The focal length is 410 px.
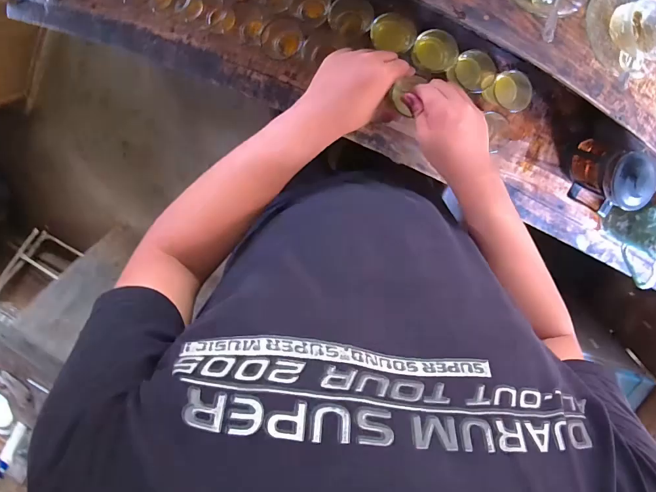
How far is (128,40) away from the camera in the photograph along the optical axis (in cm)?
56.3

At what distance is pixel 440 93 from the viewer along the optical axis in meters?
0.442

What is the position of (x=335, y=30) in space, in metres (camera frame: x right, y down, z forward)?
(-0.001, -0.302, 0.517)

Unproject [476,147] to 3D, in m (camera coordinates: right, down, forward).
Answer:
(0.173, -0.117, 0.447)

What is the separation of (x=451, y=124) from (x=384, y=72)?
10.3 cm

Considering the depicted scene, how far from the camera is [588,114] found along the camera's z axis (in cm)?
58.1

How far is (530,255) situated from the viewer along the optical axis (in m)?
0.450

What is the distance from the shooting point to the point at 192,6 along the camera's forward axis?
0.544m

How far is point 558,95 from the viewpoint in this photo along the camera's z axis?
1.854 ft

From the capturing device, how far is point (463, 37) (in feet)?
1.757

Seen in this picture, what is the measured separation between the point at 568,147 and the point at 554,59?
244 millimetres

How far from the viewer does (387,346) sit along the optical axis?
0.856 ft

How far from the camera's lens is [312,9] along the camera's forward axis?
0.548 meters

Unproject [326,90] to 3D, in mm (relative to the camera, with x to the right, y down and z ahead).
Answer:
(-7, -181, 453)
